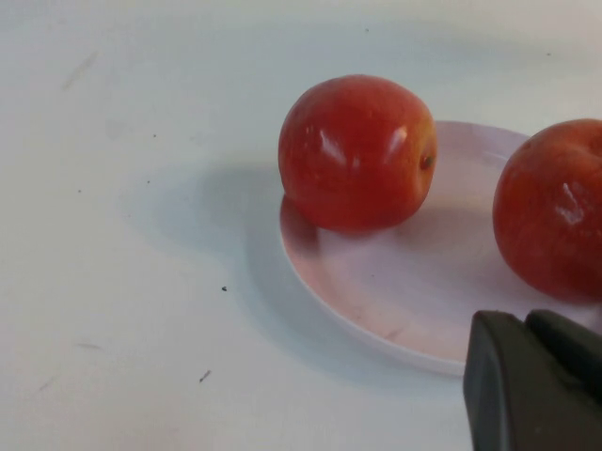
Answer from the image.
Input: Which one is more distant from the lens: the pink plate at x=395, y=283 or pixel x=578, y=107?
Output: Pixel x=578, y=107
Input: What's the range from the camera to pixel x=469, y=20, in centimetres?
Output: 51.8 cm
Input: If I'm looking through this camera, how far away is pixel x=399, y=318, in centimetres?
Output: 26.2 cm
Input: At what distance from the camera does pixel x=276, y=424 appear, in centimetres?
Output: 22.5 cm
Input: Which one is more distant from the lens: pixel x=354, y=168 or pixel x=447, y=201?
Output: Pixel x=447, y=201
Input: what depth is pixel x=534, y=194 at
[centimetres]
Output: 23.9 cm
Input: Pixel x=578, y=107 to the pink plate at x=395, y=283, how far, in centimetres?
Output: 22.4 cm
